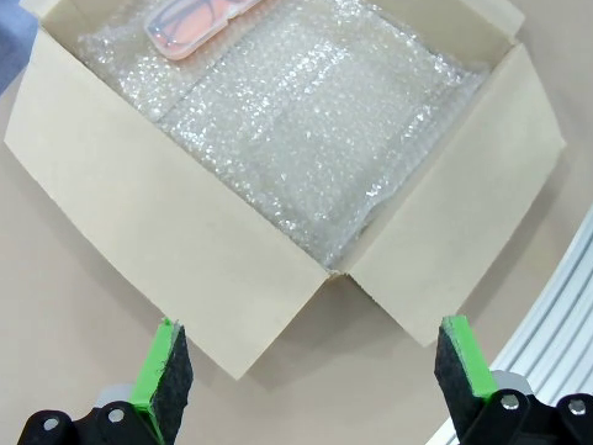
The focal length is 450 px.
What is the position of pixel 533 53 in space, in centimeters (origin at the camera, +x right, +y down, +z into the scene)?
(26.6, -18.7, 42.8)

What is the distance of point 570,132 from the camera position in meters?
0.413

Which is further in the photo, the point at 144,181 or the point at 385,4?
the point at 385,4

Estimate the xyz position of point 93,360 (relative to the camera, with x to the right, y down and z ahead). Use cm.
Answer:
(-19.6, 13.5, 38.9)

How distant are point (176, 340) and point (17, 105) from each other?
377 millimetres

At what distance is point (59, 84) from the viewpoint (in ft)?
1.119

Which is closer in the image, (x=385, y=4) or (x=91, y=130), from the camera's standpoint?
(x=91, y=130)

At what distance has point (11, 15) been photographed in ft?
4.983

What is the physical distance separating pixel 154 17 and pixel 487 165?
1.125 feet

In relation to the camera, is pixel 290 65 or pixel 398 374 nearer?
pixel 398 374

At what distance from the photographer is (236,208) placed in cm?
30.4

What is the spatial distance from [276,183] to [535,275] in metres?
0.267

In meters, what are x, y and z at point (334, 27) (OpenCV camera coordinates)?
(0.039, -0.199, 0.427)

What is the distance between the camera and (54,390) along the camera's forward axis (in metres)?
0.383

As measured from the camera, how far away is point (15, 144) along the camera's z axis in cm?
38.6

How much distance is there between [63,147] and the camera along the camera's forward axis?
0.356 meters

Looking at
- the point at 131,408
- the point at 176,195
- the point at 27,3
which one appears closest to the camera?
the point at 131,408

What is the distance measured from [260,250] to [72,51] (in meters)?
0.300

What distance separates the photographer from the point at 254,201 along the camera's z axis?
39.6 centimetres

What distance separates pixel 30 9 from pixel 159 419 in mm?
420

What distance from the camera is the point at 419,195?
29.8 centimetres

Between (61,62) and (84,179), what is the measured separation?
106 millimetres

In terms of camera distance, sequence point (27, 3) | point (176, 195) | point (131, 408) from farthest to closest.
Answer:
point (27, 3) > point (176, 195) > point (131, 408)
